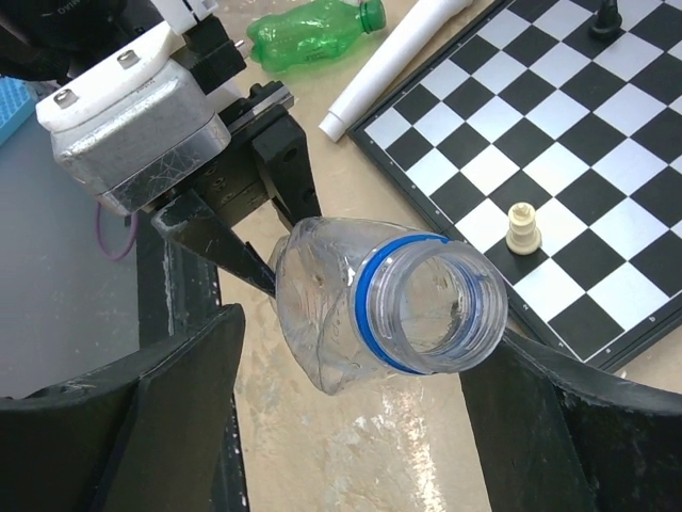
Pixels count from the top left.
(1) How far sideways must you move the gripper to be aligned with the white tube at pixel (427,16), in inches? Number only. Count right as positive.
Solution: +3.2
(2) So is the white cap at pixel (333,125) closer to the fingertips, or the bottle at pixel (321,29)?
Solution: white cap
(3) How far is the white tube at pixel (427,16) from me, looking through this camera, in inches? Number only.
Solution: 16.6
